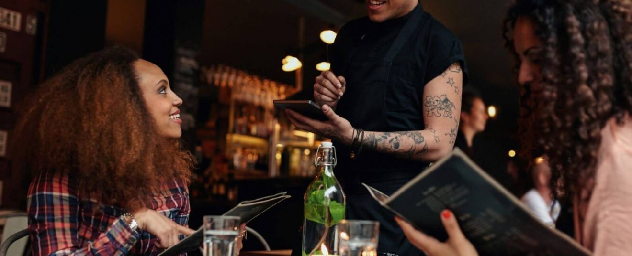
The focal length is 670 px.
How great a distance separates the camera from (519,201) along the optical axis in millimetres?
1092

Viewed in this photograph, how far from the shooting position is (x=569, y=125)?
1.27 m

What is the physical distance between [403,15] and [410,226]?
1.25 meters

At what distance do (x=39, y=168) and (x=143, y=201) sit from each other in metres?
0.29

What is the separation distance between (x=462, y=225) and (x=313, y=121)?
3.06 feet

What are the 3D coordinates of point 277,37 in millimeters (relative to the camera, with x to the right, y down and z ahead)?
(-502, -1189, 8784)

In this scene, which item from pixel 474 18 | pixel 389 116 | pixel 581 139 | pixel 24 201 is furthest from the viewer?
pixel 474 18

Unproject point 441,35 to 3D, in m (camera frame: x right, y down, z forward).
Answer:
(0.43, -0.32, 2.29)

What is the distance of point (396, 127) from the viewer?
2241 mm

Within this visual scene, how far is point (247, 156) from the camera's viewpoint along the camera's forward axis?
31.1 ft

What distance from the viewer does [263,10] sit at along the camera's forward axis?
7.76 meters

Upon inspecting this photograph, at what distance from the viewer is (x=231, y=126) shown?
9326mm

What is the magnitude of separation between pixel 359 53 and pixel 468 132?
13.1ft

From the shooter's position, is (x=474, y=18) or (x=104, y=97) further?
(x=474, y=18)

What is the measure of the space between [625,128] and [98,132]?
132cm

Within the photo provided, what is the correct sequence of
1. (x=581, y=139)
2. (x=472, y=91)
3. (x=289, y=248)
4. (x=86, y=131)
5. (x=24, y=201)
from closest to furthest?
(x=581, y=139), (x=86, y=131), (x=289, y=248), (x=24, y=201), (x=472, y=91)

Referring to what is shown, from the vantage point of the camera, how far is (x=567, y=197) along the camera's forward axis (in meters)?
1.49

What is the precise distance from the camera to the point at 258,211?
175 centimetres

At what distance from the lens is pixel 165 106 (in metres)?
2.07

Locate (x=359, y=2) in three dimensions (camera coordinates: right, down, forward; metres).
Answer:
(0.50, -1.44, 7.69)

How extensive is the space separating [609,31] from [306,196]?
94cm

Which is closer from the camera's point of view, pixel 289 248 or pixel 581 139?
pixel 581 139
